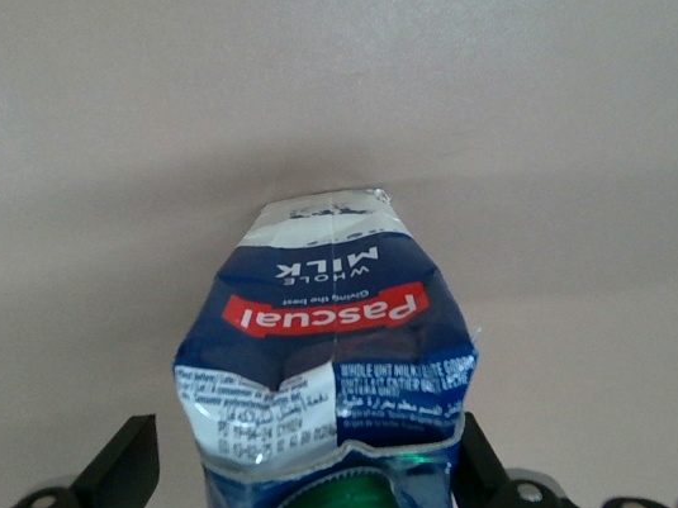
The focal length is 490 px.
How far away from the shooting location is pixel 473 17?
0.257 metres

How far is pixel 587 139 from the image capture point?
0.911ft

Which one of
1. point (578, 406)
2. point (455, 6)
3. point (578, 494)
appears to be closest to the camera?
point (455, 6)

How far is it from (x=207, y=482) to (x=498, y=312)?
236 mm

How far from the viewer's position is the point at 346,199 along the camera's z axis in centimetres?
26.1

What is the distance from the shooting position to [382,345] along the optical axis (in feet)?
0.376

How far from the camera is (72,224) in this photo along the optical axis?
292 mm

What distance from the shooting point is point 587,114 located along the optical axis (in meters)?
0.273

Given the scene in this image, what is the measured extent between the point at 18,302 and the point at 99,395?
80mm

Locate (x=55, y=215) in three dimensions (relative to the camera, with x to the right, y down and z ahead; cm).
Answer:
(-17.0, -2.3, 29.0)

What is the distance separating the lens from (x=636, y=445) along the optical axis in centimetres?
34.2

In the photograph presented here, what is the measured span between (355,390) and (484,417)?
260 millimetres

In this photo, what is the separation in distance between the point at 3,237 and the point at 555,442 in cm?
38.4

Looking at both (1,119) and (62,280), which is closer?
(1,119)

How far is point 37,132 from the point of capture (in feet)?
0.903

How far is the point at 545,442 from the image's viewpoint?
0.341 m

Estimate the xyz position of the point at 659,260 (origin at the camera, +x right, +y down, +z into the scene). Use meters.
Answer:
(0.197, 0.004, 0.300)

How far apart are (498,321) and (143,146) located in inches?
9.44

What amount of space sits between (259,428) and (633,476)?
0.354 meters

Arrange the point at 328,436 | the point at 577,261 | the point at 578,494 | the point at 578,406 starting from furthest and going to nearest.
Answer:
the point at 578,494
the point at 578,406
the point at 577,261
the point at 328,436

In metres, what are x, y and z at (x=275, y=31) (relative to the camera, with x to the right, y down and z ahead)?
(-0.034, -0.120, 0.259)

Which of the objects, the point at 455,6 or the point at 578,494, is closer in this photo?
the point at 455,6

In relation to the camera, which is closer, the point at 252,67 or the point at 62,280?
the point at 252,67
